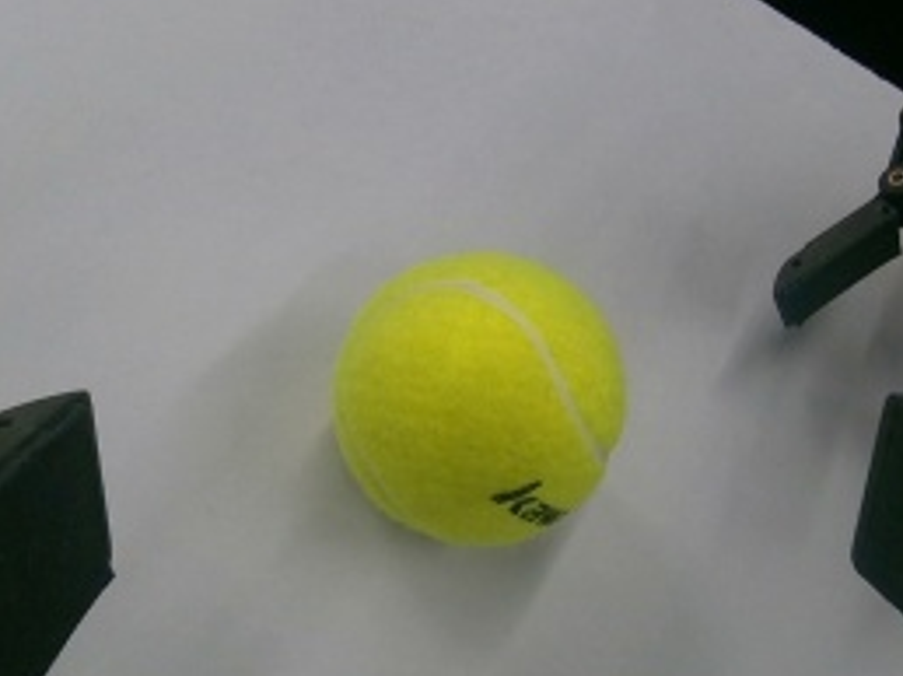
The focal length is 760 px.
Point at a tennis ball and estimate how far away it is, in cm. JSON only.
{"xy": [477, 380], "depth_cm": 14.6}
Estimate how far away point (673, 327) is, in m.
0.253
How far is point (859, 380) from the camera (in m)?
0.266
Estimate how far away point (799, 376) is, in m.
0.259
